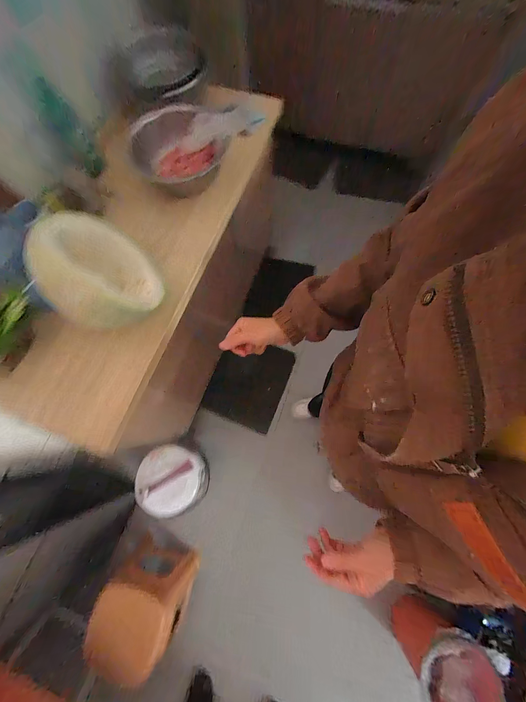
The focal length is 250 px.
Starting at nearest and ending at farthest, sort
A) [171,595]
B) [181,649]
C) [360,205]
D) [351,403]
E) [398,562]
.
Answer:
[398,562] < [351,403] < [360,205] < [171,595] < [181,649]

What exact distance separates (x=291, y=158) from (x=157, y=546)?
144.6cm

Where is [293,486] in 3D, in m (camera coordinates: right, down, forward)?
(0.151, 0.679, 1.226)

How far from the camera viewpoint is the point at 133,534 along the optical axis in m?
1.01

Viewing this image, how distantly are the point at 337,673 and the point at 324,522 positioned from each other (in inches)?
28.72

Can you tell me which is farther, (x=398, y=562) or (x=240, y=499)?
(x=240, y=499)

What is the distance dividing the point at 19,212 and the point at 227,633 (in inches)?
72.57

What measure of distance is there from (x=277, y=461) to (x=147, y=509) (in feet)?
1.98

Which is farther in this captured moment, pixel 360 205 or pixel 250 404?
pixel 250 404

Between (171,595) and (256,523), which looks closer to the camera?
(171,595)

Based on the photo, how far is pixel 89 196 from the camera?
853 millimetres

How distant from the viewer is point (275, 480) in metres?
1.23

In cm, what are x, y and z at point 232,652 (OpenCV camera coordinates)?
(-13.8, 141.3, 113.6)

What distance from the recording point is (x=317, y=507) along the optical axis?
1196mm

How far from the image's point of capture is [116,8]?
0.65 metres

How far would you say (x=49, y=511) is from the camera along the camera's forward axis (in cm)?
84.6

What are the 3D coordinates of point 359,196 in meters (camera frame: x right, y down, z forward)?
(0.283, -0.446, 0.742)

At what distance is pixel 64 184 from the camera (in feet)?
2.65

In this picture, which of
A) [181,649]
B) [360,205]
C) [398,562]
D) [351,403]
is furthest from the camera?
[181,649]

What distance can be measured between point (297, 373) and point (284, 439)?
1.137ft

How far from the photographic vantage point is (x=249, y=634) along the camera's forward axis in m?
1.22

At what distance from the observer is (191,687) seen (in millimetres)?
980

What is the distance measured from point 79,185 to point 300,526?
1.64m
